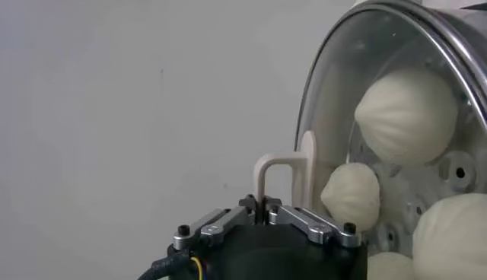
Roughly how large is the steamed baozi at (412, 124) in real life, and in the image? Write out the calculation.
Actual size ~ 7.2 cm
Opposite edges: (386, 75), (432, 160)
Size in pixels = sqrt((432 - 386)**2 + (160 - 75)**2) = 97 px
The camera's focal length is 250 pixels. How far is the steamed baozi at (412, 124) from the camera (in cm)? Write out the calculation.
Distance from the camera = focal length * actual size / size in pixels = 250 * 7.2 / 97 = 18.6 cm
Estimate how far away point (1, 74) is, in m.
0.485
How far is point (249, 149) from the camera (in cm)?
50.7
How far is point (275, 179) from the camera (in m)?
0.513
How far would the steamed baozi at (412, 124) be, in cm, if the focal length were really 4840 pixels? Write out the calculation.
Distance from the camera = focal length * actual size / size in pixels = 4840 * 7.2 / 97 = 359.3 cm
